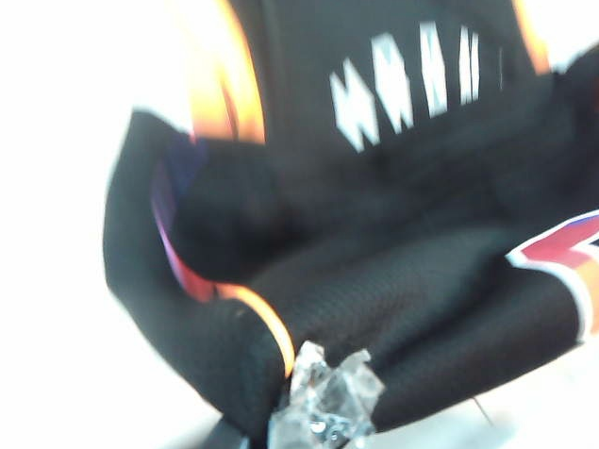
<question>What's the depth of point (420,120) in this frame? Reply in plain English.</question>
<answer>30.1 cm.</answer>
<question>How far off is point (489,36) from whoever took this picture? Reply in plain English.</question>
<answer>Depth: 33.5 cm.</answer>
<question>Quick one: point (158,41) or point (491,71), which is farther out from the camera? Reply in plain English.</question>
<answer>It would be point (491,71).</answer>
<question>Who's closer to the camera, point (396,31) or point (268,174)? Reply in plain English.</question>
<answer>Point (268,174) is nearer the lens.</answer>
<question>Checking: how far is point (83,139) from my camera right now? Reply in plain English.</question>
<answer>21.9 cm from the camera.</answer>
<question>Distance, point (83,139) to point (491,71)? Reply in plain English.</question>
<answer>approx 29.4 cm</answer>
